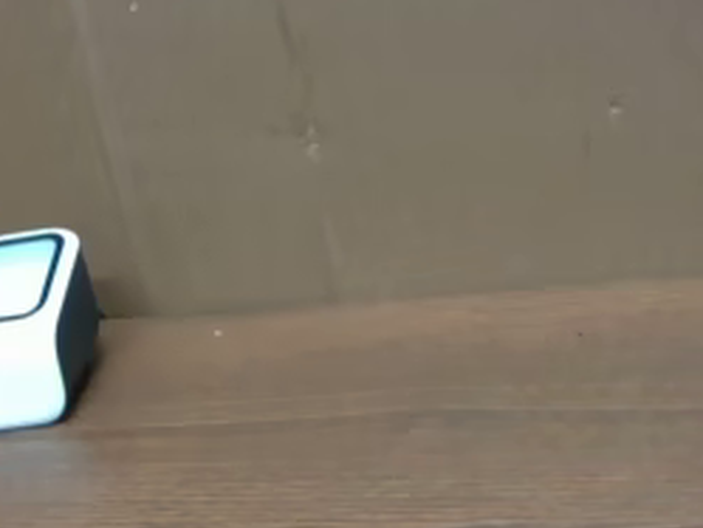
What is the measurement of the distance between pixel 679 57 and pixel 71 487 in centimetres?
43.2

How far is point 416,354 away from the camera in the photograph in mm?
569

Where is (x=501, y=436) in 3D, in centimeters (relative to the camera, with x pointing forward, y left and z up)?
(46.7, -7.6, -8.9)

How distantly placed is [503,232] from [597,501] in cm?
25.7

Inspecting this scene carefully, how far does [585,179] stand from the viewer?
1.983 feet

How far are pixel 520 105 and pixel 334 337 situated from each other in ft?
0.624

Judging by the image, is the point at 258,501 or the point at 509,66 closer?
the point at 258,501

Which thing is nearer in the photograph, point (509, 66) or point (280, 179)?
point (509, 66)

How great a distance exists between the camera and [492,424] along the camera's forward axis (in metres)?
0.479

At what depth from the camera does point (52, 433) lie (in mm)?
545

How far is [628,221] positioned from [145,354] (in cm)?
33.8

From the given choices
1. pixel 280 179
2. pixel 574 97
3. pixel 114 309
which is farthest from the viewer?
pixel 114 309

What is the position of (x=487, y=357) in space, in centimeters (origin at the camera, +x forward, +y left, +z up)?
(55.0, -8.0, -5.7)

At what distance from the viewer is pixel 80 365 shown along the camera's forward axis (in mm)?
590

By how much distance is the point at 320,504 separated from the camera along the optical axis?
43.3cm

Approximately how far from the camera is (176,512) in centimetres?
44.6

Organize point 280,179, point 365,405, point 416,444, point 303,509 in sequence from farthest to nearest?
point 280,179
point 365,405
point 416,444
point 303,509

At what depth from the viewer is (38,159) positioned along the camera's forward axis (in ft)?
2.205

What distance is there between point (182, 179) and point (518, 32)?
0.250 meters

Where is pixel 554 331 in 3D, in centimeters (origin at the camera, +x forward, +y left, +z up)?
(56.9, -12.5, -4.3)

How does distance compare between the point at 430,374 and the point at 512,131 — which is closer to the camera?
the point at 430,374

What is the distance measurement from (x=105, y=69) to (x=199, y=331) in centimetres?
19.3

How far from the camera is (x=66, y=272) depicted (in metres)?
0.581
